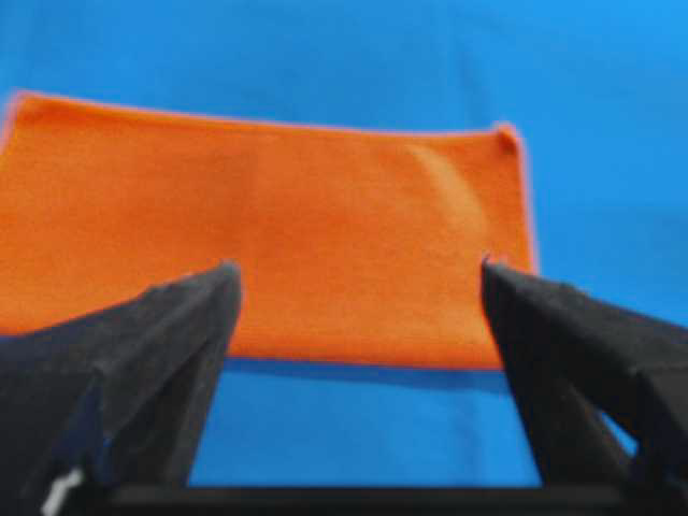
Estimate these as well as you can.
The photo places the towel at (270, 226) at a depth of 36.2 centimetres.
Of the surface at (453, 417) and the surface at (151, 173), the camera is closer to the surface at (453, 417).
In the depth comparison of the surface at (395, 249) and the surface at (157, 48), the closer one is the surface at (395, 249).
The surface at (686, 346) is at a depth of 9.5 centimetres.
